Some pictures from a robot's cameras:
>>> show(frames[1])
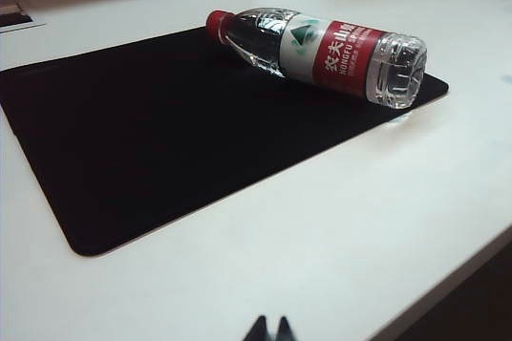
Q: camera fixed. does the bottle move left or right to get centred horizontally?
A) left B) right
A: A
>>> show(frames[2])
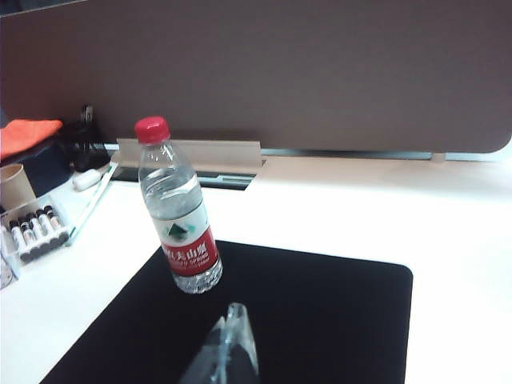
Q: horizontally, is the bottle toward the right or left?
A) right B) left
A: B
